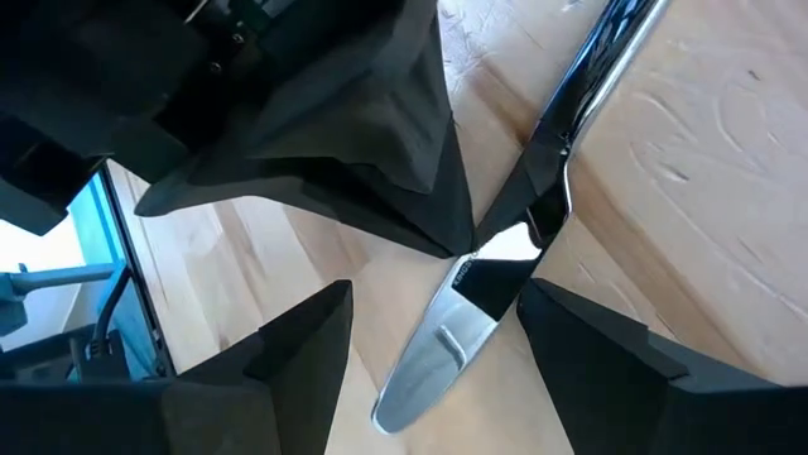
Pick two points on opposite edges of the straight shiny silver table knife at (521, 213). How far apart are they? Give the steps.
True size ≈ 1.7 cm
Edge pixels: (496, 199), (555, 234)
Apparent size = √((555 − 496)² + (234 − 199)²) = 69 px
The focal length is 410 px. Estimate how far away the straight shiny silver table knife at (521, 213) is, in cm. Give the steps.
Depth = focal length × true size ÷ apparent size = 410 × 1.7 ÷ 69 = 10.1 cm
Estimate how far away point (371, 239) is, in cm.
13.2
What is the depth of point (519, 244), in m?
0.102
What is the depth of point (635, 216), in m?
0.085
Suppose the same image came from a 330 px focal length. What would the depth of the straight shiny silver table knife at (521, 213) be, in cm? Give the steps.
Depth = focal length × true size ÷ apparent size = 330 × 1.7 ÷ 69 = 8.1 cm
